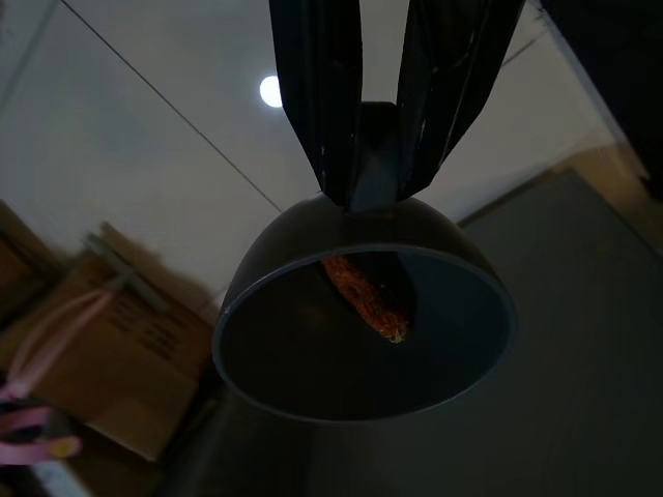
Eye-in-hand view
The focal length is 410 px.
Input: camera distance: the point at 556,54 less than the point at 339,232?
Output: No
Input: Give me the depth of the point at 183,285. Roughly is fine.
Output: Roughly 98 centimetres.
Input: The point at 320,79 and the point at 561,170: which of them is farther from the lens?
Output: The point at 561,170 is more distant.
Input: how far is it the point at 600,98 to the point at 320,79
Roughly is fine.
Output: Estimated: 73 centimetres.
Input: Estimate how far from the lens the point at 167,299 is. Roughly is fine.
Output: Roughly 96 centimetres.
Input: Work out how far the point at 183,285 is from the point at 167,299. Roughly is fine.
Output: It comes to 5 centimetres.
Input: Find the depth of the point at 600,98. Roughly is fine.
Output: That's 63 centimetres.
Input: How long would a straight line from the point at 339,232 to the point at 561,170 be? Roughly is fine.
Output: They're about 75 centimetres apart.
